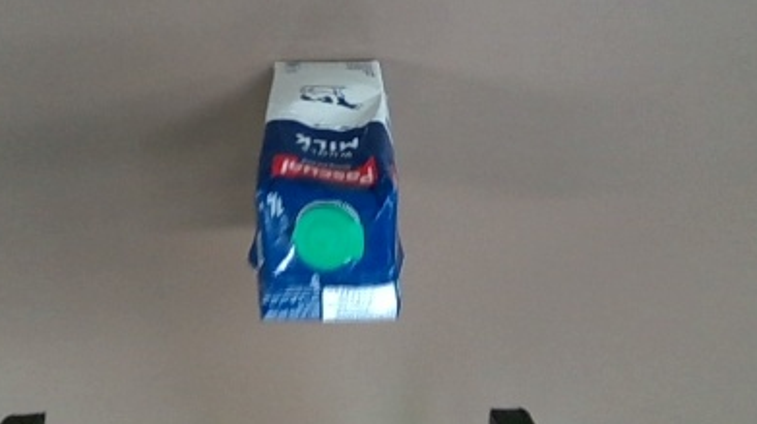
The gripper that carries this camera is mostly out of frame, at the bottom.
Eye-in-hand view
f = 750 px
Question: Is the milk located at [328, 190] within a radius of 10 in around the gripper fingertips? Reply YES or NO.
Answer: YES.

